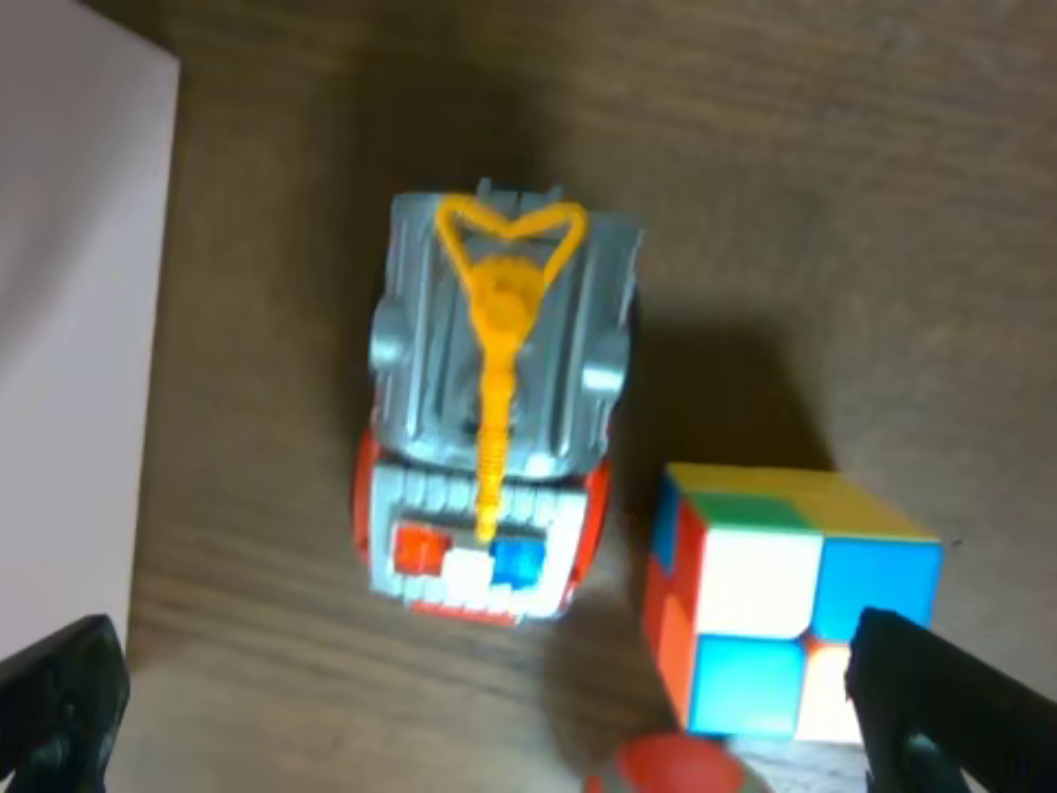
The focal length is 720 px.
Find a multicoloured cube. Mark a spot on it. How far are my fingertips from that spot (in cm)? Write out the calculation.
Where the fingertips would meet: at (465, 656), depth ≈ 9.5 cm
Multicoloured cube: at (785, 551), depth ≈ 15.1 cm
Ahead = object depth - fingertip depth = 15.1 - 9.5 = 5.6 cm
Right of the fingertips ≈ 6.8 cm
Down from the fingertips ≈ -0.1 cm
Total distance = √(ahead² + right² + down²) = √(5.6² + 6.8² + (-0.1)²) = 8.8 cm
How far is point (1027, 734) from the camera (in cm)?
6.4
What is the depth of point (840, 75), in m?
0.18
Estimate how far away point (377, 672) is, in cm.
21.9
